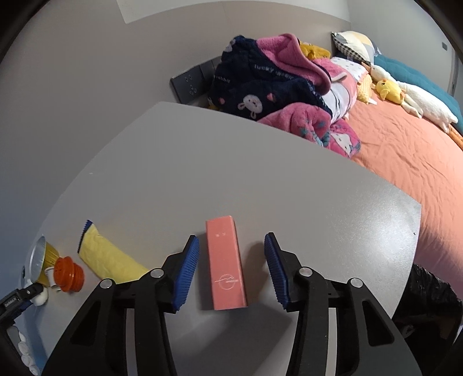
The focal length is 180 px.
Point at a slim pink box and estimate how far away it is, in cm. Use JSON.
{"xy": [229, 295], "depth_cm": 9.6}
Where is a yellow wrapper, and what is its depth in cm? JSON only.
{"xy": [103, 257], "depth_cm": 12.6}
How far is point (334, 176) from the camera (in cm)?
14.7
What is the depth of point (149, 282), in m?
0.067
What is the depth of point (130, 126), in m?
0.309
